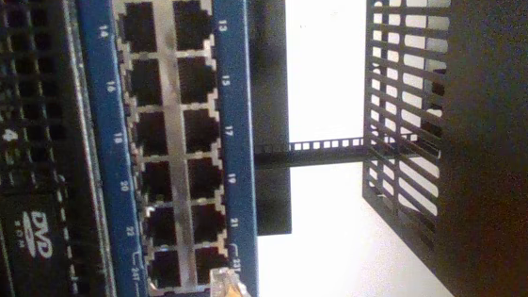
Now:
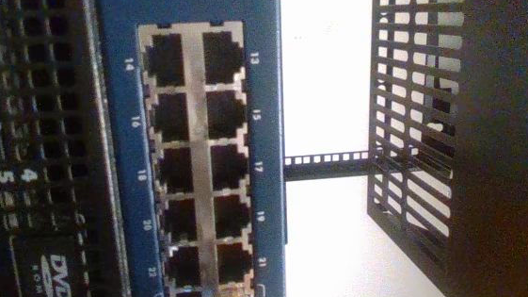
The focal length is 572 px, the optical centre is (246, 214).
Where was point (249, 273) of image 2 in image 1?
[223, 233]
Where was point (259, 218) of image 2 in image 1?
[230, 180]
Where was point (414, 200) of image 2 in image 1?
[406, 181]
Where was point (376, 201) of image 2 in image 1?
[371, 184]
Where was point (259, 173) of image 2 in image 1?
[229, 137]
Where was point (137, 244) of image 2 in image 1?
[115, 204]
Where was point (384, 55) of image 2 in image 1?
[379, 38]
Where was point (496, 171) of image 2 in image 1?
[480, 148]
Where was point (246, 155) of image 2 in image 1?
[217, 119]
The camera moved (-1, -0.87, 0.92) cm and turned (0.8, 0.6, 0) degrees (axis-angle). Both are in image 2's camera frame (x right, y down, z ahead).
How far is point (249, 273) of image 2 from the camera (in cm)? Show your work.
Same point in image 1: (223, 233)
Lens distortion: small
With the camera's turn undone = (223, 233) rotated by (-0.8, -0.6, 0) degrees = (217, 241)
Disparity in x = 217 - 249 = -32 px
Pixels from centre = 217 - 246 = -29 px
Depth = (focal length · move right - pixels from centre · move ahead) / disparity = (572 · (-1) - (-29) · 0.92) / (-32) = (-572 - (-26.68)) / (-32) = -545.32 / (-32) = 17.0 cm
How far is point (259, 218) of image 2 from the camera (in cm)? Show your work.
Same point in image 1: (230, 180)
Lens distortion: small
With the camera's turn undone = (230, 180) rotated by (-0.8, -0.6, 0) degrees = (224, 188)
Disparity in x = 224 - 259 = -35 px
Pixels from centre = 224 - 246 = -22 px
Depth = (focal length · move right - pixels from centre · move ahead) / disparity = (572 · (-1) - (-22) · 0.92) / (-35) = (-572 - (-20.24)) / (-35) = -551.76 / (-35) = 15.8 cm
